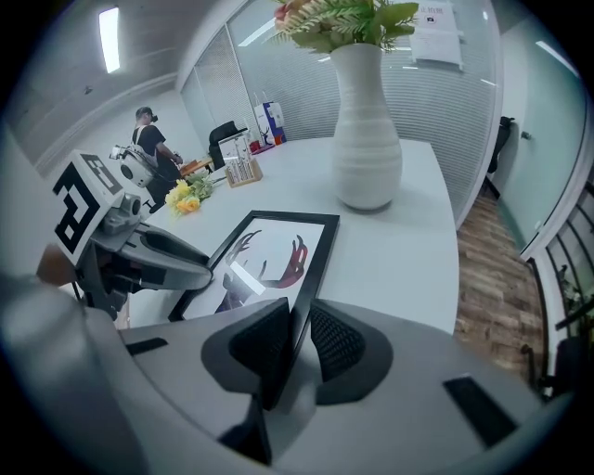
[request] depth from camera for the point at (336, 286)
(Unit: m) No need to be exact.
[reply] About 0.13m.
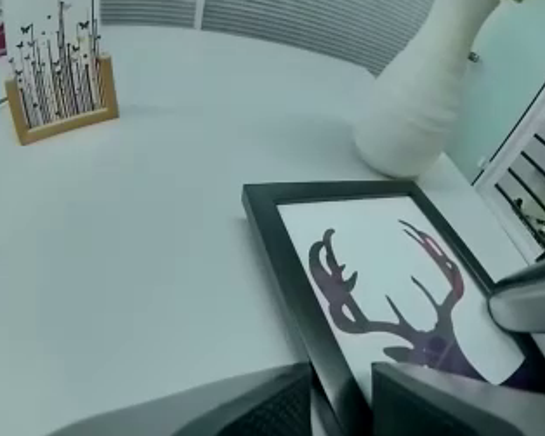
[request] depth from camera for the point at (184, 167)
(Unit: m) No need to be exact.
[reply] About 0.22m.
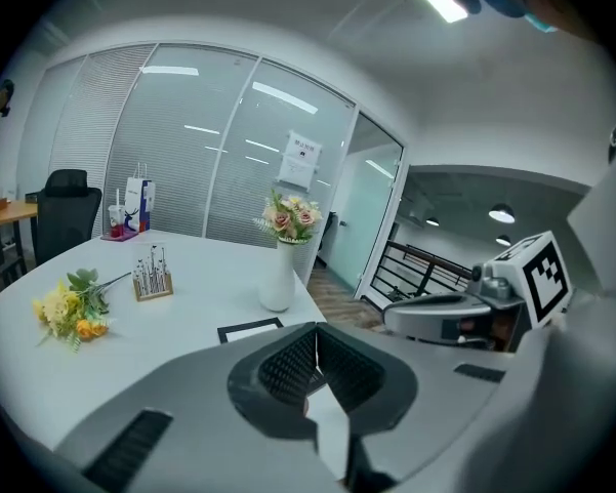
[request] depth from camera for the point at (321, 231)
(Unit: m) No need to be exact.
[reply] About 1.70m.
